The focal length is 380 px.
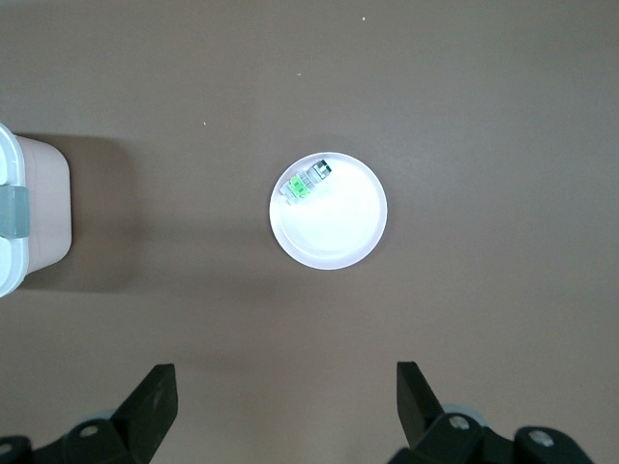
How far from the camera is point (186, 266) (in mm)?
619

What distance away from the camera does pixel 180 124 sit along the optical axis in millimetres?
593

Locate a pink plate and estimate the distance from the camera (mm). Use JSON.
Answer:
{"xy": [339, 236], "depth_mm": 605}

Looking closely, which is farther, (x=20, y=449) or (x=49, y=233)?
(x=49, y=233)

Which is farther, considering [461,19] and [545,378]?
[545,378]

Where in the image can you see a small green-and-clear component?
(309, 183)

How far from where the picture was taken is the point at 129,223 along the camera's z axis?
61.3 centimetres

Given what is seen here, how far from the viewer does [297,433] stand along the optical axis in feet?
2.134

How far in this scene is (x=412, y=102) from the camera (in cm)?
58.1

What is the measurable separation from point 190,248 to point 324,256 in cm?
22.2

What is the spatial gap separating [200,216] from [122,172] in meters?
0.145

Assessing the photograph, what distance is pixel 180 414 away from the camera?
0.650m

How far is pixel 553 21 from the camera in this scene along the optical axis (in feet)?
1.847

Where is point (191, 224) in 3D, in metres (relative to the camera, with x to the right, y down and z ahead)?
(-0.197, -0.014, 0.611)

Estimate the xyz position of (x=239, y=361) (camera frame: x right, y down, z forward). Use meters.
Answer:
(-0.123, 0.218, 0.636)

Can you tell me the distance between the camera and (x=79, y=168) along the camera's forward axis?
0.604m

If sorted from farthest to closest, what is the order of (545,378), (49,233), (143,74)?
(545,378) > (143,74) > (49,233)

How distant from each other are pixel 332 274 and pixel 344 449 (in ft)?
1.033

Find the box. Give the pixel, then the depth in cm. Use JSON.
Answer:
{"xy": [30, 212], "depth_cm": 49.4}

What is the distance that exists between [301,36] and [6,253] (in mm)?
504
